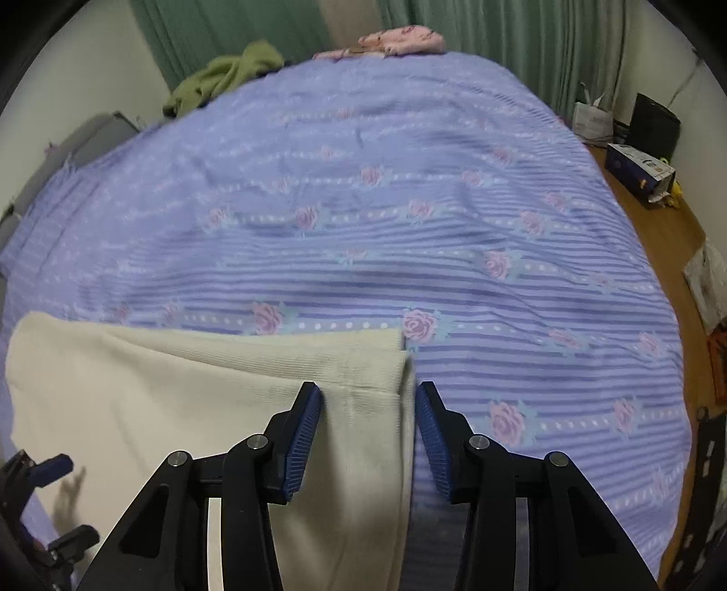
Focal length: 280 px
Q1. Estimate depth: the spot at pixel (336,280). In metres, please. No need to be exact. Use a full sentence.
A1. The spot at pixel (336,280) has a depth from the camera of 0.16 metres.

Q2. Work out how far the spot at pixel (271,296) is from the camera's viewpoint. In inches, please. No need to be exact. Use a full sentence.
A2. The spot at pixel (271,296) has a depth from the camera of 6 inches.

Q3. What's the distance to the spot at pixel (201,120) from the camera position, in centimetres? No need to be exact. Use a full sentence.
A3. Seen from the camera, the spot at pixel (201,120) lies at a depth of 48 centimetres.

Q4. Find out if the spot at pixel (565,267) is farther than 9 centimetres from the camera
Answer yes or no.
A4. Yes

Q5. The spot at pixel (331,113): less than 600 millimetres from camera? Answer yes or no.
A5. Yes

